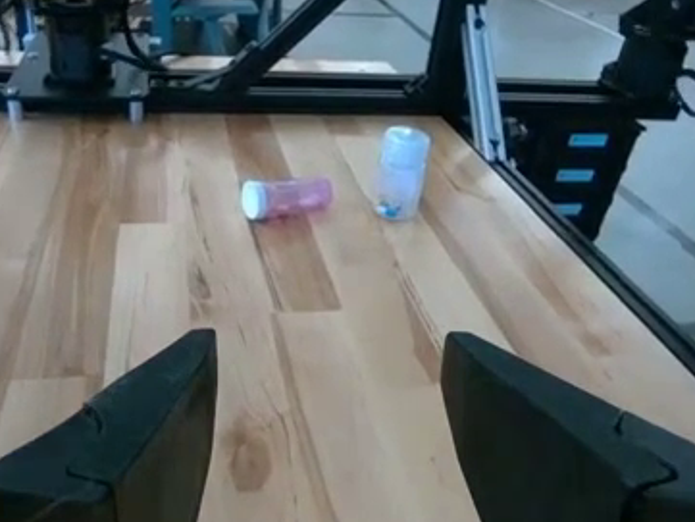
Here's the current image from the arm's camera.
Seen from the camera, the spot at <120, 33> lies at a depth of 22.7 inches.
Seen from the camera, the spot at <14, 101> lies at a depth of 20.4 inches.
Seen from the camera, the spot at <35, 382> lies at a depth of 11.3 inches.
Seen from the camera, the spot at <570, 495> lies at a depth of 2.9 inches.
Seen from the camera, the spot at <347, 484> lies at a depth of 10.5 inches.
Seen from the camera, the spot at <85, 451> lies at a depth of 2.4 inches.
